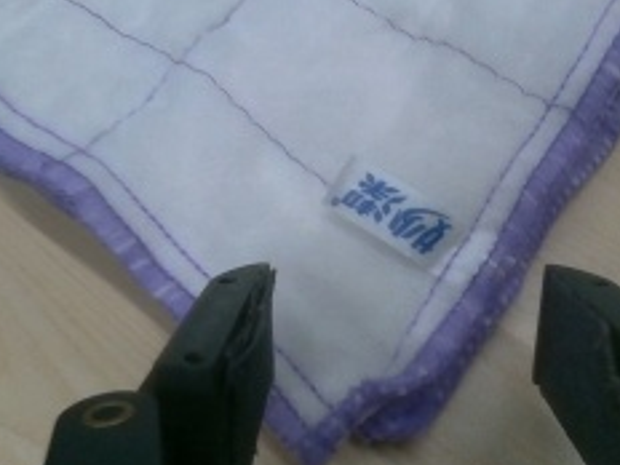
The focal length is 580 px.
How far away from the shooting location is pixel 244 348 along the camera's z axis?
7.8 cm

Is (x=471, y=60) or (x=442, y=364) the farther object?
(x=471, y=60)

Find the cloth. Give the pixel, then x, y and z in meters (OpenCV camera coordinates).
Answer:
[295, 108], at (-0.003, -0.031, 0.149)

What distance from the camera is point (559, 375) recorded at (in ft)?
0.288

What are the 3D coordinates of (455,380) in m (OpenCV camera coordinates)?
(0.030, 0.031, 0.117)

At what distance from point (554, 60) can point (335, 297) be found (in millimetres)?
81

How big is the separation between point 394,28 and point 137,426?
126 millimetres

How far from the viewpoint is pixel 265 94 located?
0.500 ft

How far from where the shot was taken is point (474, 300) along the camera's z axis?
121mm

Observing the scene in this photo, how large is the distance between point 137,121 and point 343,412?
9.1cm

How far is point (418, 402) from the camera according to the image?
0.115m

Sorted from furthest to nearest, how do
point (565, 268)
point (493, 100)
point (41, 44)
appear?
1. point (41, 44)
2. point (493, 100)
3. point (565, 268)

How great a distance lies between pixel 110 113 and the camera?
157 mm

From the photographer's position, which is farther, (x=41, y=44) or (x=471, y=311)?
(x=41, y=44)

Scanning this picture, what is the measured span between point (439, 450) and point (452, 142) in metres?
0.070

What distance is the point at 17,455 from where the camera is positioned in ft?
0.410

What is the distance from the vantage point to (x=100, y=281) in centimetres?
13.9

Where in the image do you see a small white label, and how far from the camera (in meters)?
(394, 209), 0.132 meters

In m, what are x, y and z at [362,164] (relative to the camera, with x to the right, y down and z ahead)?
(0.013, -0.016, 0.139)
